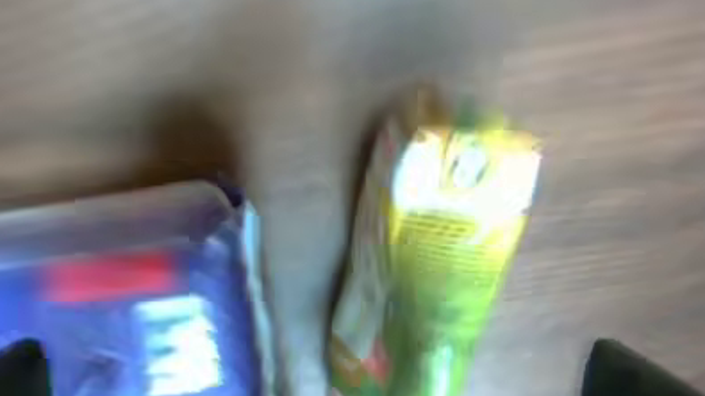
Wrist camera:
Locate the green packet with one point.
(434, 289)

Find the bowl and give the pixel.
no bowl in view

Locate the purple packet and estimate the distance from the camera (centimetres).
(90, 336), 17cm

